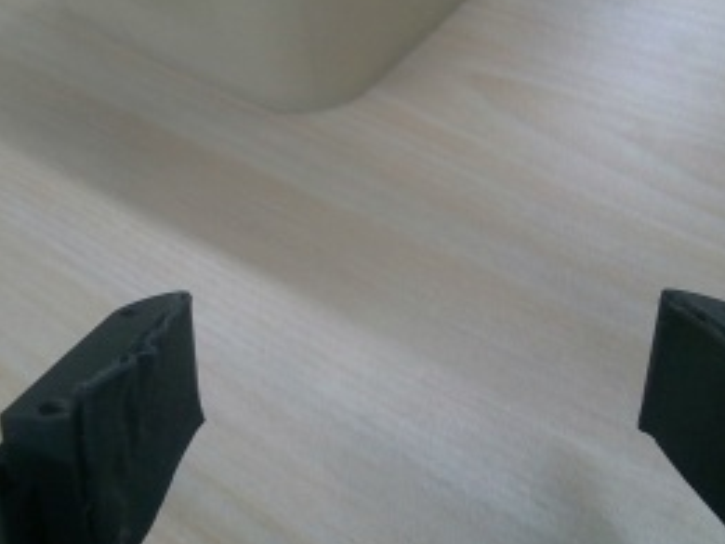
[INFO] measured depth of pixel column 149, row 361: 8 centimetres
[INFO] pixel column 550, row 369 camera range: 14 centimetres
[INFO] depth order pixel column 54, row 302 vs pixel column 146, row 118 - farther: pixel column 146, row 118
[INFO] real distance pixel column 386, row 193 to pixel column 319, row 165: 2 centimetres
